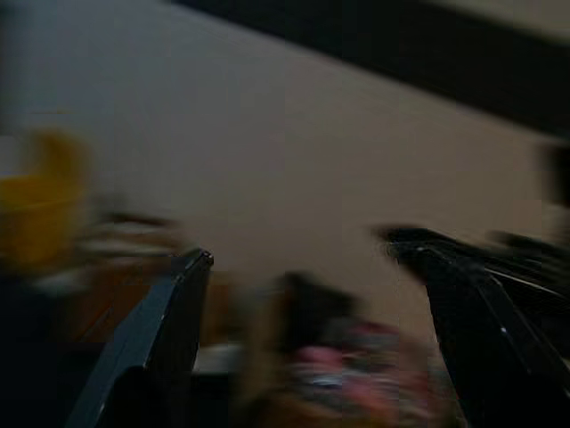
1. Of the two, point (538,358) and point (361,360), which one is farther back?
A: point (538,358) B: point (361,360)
B
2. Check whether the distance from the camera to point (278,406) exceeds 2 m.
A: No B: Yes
A
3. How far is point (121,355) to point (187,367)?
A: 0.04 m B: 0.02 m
B
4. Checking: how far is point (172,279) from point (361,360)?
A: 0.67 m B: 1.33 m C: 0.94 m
C
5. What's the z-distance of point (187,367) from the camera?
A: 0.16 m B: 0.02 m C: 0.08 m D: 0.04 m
C
